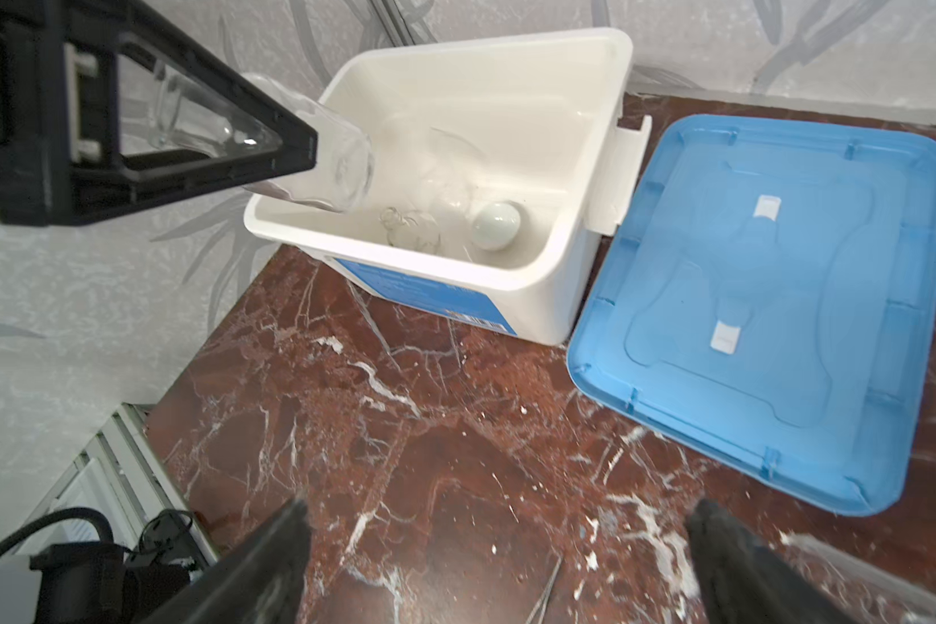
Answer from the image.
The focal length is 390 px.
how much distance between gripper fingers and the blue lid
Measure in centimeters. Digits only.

33.3

